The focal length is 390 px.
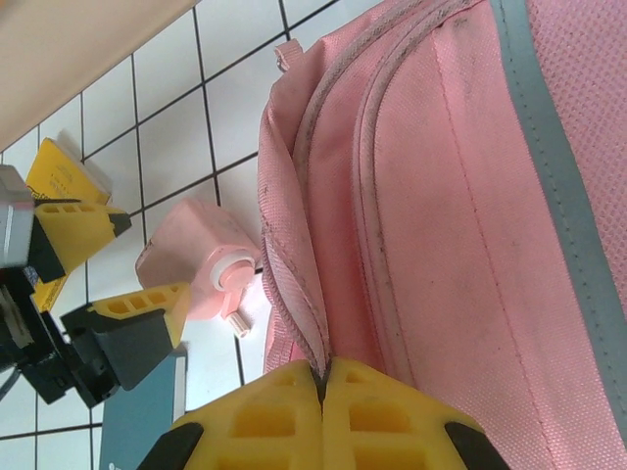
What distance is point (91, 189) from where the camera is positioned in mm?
425

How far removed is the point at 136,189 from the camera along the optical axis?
0.406 meters

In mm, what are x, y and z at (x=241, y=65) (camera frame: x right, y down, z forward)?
(-67, -162, 359)

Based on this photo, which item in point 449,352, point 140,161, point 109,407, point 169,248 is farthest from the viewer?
point 140,161

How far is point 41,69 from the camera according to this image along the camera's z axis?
1.561 feet

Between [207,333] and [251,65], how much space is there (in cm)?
24.3

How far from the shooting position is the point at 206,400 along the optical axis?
1.046ft

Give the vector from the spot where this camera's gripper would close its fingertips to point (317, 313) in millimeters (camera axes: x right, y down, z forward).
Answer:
(-1, -16, 1)

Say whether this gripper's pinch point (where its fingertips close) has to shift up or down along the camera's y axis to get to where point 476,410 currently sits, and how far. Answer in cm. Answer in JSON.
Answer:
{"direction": "down", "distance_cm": 2.6}

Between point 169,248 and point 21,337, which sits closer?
point 21,337

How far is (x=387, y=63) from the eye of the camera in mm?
159

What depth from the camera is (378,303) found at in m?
0.146

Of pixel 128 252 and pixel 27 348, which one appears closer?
pixel 27 348

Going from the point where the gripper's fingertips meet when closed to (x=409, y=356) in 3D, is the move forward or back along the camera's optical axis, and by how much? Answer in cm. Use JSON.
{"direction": "forward", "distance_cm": 5.0}

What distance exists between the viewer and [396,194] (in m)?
0.155

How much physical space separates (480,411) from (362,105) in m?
0.123

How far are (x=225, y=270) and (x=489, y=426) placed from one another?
0.195 m

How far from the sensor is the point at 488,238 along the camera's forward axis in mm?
148

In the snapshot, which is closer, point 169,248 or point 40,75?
point 169,248

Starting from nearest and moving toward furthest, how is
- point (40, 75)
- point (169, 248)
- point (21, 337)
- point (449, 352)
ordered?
1. point (449, 352)
2. point (21, 337)
3. point (169, 248)
4. point (40, 75)

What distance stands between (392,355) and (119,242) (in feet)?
1.166

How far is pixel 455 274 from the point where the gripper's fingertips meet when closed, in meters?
0.078

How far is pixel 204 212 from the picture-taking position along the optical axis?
0.290 meters

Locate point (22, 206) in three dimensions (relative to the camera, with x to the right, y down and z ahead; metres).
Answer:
(-0.139, -0.016, 0.183)

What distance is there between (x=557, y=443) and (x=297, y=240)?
0.366ft

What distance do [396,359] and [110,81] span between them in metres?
0.484

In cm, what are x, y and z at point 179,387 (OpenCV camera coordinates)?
(-11.4, 12.6, 32.7)
